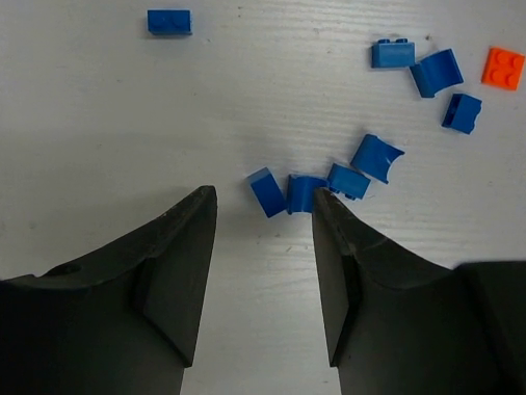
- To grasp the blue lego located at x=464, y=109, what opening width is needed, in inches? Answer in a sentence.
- Measured across, the blue lego located at x=464, y=109 comes to 0.5in.
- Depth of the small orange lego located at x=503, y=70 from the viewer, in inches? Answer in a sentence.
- From the lens, the small orange lego located at x=503, y=70 is about 7.1in away.
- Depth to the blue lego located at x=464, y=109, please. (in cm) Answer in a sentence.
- The distance between the lens and the blue lego located at x=464, y=109 is 17.5cm.
